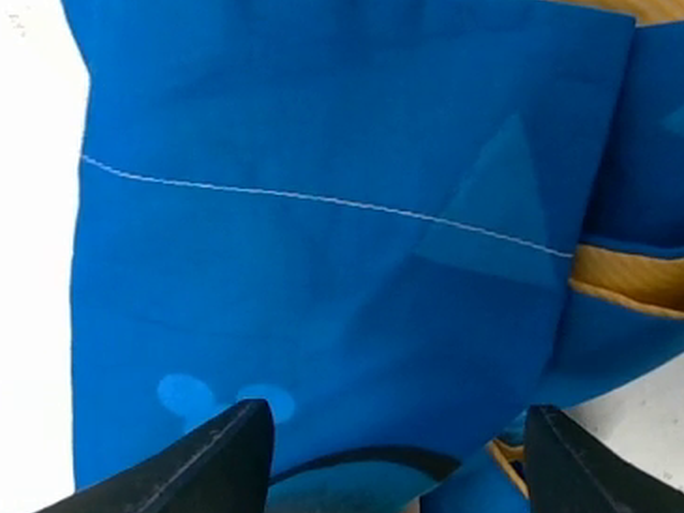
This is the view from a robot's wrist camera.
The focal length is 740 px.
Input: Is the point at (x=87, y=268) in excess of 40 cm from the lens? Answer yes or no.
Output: No.
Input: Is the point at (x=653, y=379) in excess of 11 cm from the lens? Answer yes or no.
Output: Yes.
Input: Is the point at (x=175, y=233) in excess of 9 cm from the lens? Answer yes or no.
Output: Yes.
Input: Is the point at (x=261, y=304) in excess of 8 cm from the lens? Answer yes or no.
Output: Yes.
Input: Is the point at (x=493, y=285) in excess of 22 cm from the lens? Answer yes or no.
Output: No.
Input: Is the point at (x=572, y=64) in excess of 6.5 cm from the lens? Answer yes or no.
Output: Yes.
